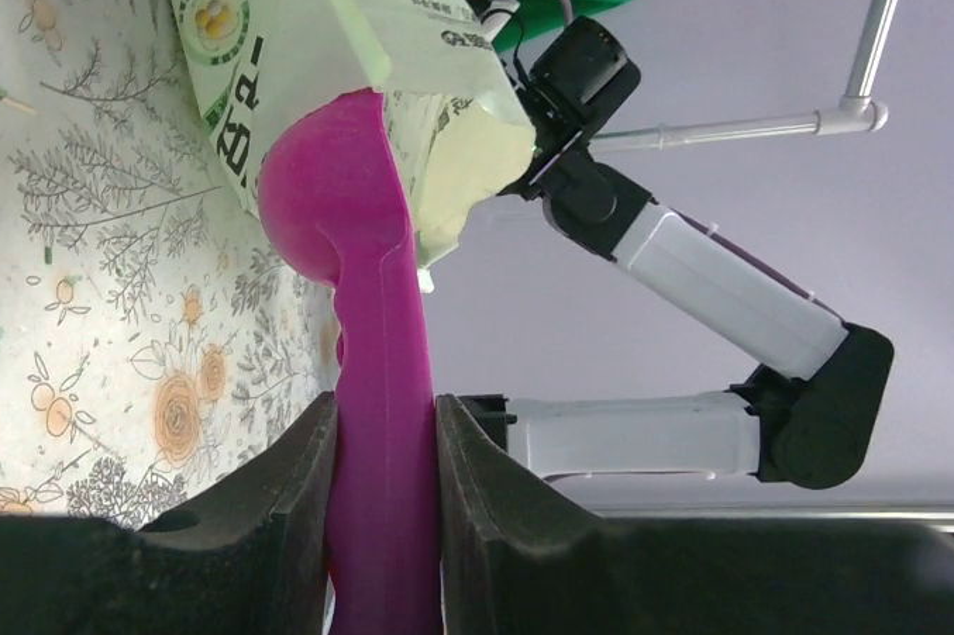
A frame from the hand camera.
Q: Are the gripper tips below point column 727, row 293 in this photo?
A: Yes.
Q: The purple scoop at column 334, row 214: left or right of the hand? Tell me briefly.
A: The purple scoop at column 334, row 214? left.
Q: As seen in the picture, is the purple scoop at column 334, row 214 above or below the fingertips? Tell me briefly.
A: The purple scoop at column 334, row 214 appears above the fingertips in the picture.
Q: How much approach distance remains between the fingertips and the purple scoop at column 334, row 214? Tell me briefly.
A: Approx. 5.7 centimeters.
